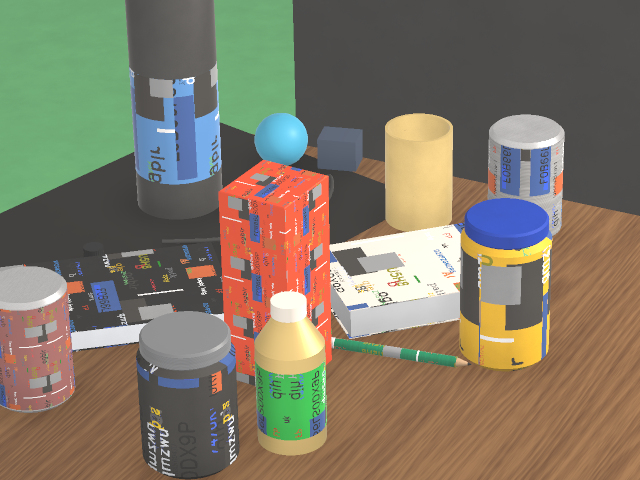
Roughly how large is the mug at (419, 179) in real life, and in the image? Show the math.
Actual size ≈ 11.7 cm
Endpoints: (419, 114), (419, 229)
Size in pixels = 229 - 114 = 115 px
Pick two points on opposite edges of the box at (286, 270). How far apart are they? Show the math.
Actual size ≈ 9.7 cm
Endpoints: (222, 274), (329, 269)
Size in pixels = √((329 - 222)² + (274 - 269)²) = 107 px
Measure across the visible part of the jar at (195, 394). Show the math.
Actual size ≈ 8.0 cm
Endpoints: (139, 397), (236, 392)
Size in pixels = √((236 - 139)² + (397 - 392)²) = 97 px
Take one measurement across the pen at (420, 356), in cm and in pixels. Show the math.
Actual size ≈ 12.8 cm
Endpoints: (332, 342), (470, 364)
Size in pixels = √((470 - 332)² + (364 - 342)²) = 140 px
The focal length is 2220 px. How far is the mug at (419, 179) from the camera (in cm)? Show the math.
Distance from the camera = focal length × actual size / size in pixels = 2220 × 11.7 / 115 = 225.9 cm
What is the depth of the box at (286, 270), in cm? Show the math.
Distance from the camera = focal length × actual size / size in pixels = 2220 × 9.7 / 107 = 201.3 cm
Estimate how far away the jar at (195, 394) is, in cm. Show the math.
Distance from the camera = focal length × actual size / size in pixels = 2220 × 8.0 / 97 = 183.1 cm
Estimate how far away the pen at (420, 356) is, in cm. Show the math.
Distance from the camera = focal length × actual size / size in pixels = 2220 × 12.8 / 140 = 203.0 cm
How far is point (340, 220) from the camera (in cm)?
225.5
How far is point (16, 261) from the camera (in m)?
2.191
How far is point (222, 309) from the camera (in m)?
2.055
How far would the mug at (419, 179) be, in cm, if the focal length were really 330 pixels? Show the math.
Distance from the camera = focal length × actual size / size in pixels = 330 × 11.7 / 115 = 33.6 cm
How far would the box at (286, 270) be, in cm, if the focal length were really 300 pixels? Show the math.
Distance from the camera = focal length × actual size / size in pixels = 300 × 9.7 / 107 = 27.2 cm
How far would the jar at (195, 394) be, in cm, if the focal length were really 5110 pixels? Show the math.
Distance from the camera = focal length × actual size / size in pixels = 5110 × 8.0 / 97 = 421.4 cm
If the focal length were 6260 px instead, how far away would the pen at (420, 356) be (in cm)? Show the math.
Distance from the camera = focal length × actual size / size in pixels = 6260 × 12.8 / 140 = 572.3 cm
